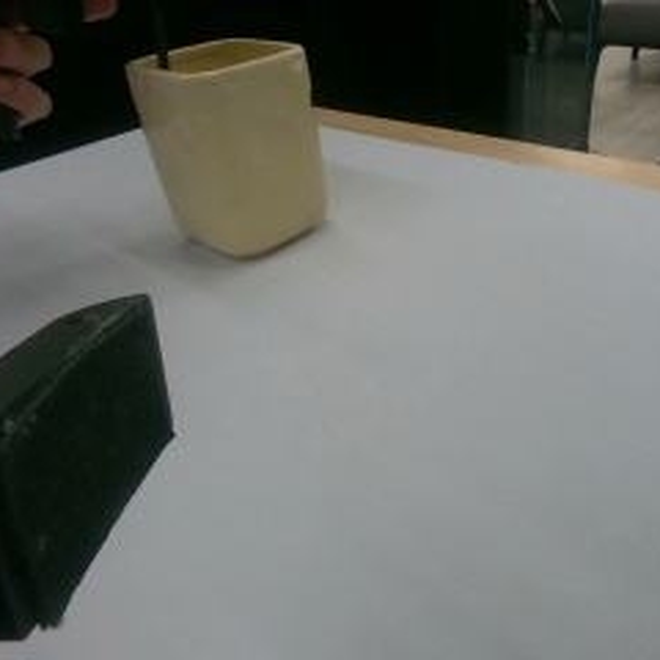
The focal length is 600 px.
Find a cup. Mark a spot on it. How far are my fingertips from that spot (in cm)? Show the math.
Where the fingertips would meet: pixel (467, 364), depth ≈ 11.2 cm
Cup: pixel (224, 103), depth ≈ 31.3 cm
Ahead = object depth − fingertip depth = 31.3 − 11.2 = 20.1 cm
Right of the fingertips ≈ -11.1 cm
Down from the fingertips ≈ -12.6 cm
Total distance = √(ahead² + right² + down²) = √(20.1² + (-11.1)² + (-12.6)²) = 26.2 cm
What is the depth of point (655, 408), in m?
0.24
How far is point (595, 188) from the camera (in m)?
0.43
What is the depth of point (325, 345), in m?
0.29
